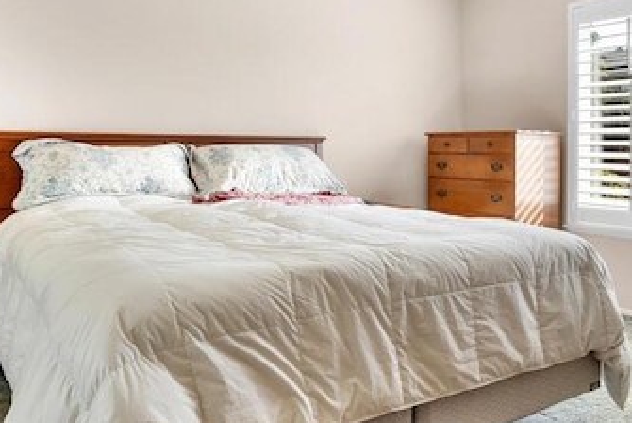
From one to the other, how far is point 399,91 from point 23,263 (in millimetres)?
3099

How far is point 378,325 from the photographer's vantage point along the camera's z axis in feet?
5.60

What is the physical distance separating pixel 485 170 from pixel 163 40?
2157 mm

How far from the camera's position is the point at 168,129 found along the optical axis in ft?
12.0

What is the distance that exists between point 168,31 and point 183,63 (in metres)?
0.20

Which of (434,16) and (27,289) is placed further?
(434,16)

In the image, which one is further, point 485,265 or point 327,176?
point 327,176

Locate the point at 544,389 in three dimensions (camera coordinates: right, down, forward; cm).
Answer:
(76, 59, 212)

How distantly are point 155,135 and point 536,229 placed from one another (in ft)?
7.17

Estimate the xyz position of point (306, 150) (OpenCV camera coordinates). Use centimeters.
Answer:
(-5, -37, 378)

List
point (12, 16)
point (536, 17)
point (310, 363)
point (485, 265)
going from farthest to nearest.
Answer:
point (536, 17) → point (12, 16) → point (485, 265) → point (310, 363)

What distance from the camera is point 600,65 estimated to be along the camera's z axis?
3.86m

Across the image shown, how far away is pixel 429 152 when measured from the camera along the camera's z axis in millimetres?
4612

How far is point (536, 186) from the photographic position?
395cm

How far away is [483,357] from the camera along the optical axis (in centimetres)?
188

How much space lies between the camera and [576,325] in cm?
208

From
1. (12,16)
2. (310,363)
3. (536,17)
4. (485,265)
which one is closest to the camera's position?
(310,363)

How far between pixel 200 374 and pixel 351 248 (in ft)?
2.01

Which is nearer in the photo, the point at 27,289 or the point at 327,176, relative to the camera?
the point at 27,289

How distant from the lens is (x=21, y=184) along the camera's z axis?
3.14 m

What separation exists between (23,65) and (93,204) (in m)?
0.98

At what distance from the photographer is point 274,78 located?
3996mm

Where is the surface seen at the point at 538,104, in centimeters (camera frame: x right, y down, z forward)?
(157, -75, 429)
